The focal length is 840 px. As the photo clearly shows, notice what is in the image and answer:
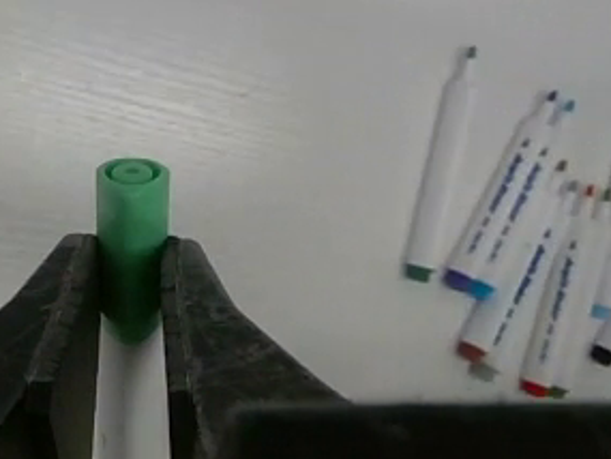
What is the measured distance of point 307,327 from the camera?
1.229 ft

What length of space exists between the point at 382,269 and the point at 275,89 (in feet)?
0.33

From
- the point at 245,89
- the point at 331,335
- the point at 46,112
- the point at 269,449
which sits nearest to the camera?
the point at 269,449

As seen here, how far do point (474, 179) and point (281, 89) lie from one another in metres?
0.12

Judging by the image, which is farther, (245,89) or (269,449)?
(245,89)

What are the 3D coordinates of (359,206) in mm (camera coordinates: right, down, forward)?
(23, -10, 382)

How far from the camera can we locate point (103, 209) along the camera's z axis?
136 millimetres

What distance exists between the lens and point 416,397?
0.42m

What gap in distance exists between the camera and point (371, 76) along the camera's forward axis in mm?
376

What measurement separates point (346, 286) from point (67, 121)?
14.9cm

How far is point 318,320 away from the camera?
14.86 inches

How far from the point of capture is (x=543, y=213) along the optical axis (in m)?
0.44

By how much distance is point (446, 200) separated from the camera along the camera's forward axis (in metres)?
0.41

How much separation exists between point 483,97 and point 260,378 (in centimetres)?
35.0

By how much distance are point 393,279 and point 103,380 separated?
25.5cm

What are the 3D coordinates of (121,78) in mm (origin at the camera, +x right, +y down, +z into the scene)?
(-70, -57, 310)

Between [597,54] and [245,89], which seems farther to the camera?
[597,54]

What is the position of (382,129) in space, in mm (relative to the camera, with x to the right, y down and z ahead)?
(33, -45, 384)

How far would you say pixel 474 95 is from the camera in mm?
411

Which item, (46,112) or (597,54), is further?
(597,54)

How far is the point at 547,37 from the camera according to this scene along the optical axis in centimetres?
43.5

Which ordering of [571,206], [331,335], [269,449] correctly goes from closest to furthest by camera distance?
1. [269,449]
2. [331,335]
3. [571,206]

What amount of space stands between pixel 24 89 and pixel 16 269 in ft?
0.22
